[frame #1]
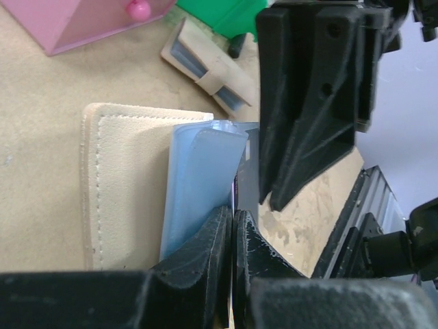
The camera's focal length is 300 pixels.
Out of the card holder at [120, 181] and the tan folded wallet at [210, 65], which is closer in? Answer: card holder
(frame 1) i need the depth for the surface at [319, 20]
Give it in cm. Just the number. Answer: 15.7
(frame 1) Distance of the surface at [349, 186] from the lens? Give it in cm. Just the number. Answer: 52.7
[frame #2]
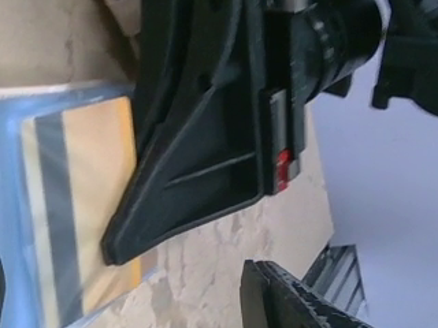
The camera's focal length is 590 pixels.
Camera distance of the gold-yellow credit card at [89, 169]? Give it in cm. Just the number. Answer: 22.4
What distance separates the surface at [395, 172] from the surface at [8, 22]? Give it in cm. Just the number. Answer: 56.9
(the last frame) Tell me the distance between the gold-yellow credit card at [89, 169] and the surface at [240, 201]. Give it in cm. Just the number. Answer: 7.9
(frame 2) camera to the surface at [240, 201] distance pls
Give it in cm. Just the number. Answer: 27.4
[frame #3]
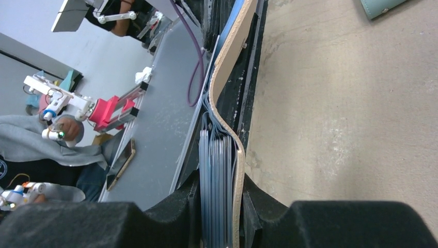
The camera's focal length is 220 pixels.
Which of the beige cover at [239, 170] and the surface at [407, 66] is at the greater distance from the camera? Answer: surface at [407, 66]
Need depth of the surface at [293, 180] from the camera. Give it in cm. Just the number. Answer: 25.9
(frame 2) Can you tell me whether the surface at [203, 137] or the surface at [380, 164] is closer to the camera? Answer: surface at [203, 137]
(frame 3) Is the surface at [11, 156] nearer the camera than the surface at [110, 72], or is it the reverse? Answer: surface at [11, 156]
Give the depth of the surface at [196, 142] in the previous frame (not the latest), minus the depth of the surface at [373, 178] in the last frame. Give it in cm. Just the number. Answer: 5.6
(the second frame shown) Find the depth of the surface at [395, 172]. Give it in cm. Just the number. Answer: 73.2
